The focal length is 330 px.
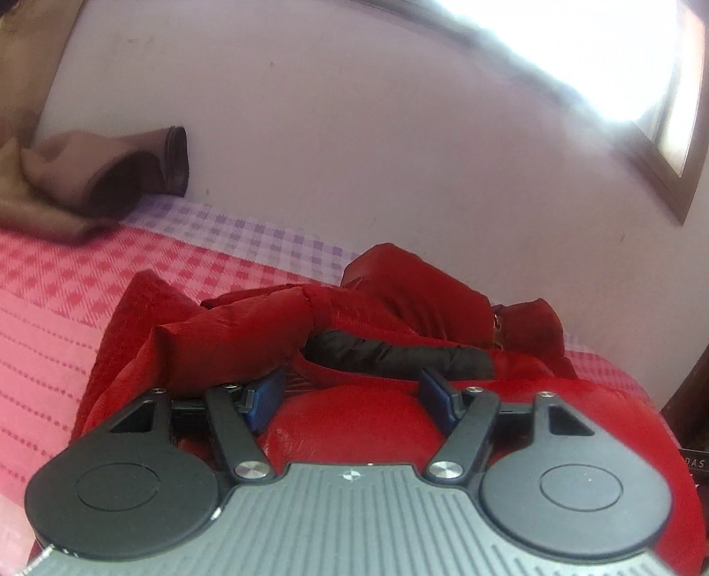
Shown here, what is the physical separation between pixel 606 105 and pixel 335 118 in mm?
413

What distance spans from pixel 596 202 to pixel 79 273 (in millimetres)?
657

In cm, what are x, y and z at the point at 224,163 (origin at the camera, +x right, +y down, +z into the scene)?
(-16.9, -17.3, 38.7)

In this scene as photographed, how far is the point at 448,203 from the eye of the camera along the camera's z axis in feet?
1.354

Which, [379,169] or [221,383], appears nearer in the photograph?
[221,383]

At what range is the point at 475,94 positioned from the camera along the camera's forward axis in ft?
1.105

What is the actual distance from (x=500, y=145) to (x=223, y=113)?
360mm

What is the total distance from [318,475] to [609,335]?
0.675 m

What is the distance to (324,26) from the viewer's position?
0.981 ft

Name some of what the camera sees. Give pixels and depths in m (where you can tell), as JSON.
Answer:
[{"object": "bunched sleeve", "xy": [231, 341]}, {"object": "large red puffer jacket", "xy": [376, 417]}, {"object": "black inner collar band", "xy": [398, 352]}, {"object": "pale wall", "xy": [398, 155], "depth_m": 0.383}]

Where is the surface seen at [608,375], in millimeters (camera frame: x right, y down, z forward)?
(448, 142, 440)

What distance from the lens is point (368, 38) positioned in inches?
12.07

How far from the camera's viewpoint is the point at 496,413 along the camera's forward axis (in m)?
0.085

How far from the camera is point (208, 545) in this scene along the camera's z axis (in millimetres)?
37

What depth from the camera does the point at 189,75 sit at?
0.322 metres

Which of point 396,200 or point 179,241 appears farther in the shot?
point 396,200

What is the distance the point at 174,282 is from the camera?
26.4 cm

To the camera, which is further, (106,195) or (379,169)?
(379,169)
